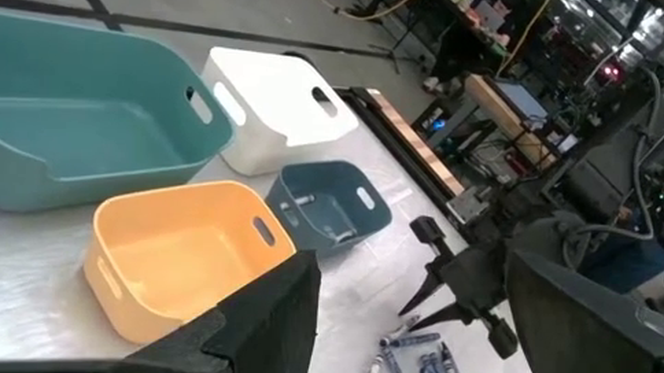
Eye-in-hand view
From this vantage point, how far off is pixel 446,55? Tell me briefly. Close to 355 centimeters.
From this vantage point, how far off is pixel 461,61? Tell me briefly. Close to 353 centimeters.
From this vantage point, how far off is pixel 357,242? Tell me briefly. Close to 55 centimeters.
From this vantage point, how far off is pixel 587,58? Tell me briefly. Close to 321 centimeters.
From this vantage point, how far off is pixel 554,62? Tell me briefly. Close to 330 centimeters.
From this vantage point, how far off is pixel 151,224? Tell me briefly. Close to 39 centimeters.
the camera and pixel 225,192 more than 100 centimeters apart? No
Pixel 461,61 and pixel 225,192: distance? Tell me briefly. About 346 centimeters.
